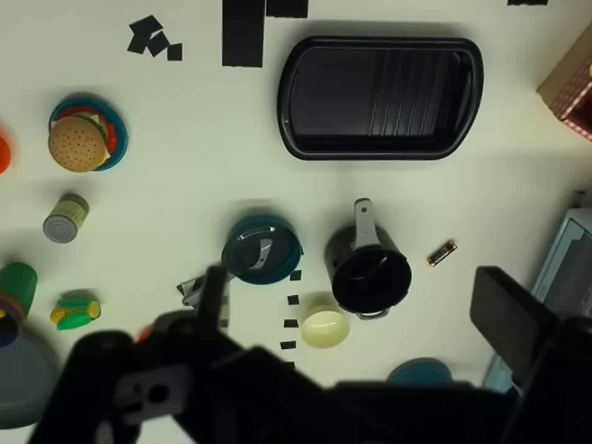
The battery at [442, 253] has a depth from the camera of 728 mm.
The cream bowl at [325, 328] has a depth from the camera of 766 mm.
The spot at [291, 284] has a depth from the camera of 738 mm.
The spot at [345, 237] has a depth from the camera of 672 mm.
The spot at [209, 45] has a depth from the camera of 540 mm.
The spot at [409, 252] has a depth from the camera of 733 mm.
